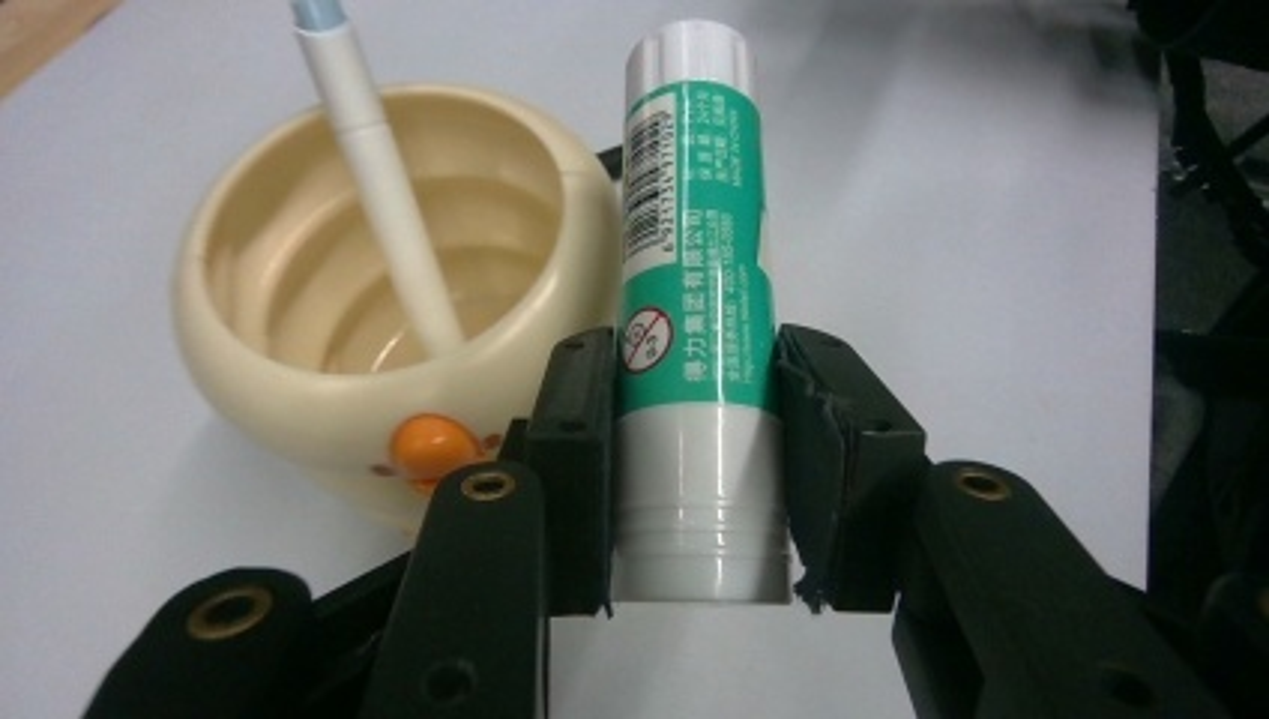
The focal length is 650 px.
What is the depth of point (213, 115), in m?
0.29
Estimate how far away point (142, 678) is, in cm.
5.1
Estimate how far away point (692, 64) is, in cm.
11.5
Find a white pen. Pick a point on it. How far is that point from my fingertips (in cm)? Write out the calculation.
Where the fingertips would meet: pixel (690, 404), depth ≈ 11.4 cm
White pen: pixel (381, 181), depth ≈ 15.3 cm
Forward = object depth - fingertip depth = 15.3 - 11.4 = 3.9 cm
Right of the fingertips ≈ -6.9 cm
Down from the fingertips ≈ -5.0 cm
Straight-line distance = √(forward² + right² + down²) = √(3.9² + (-6.9)² + (-5.0)²) = 9.4 cm
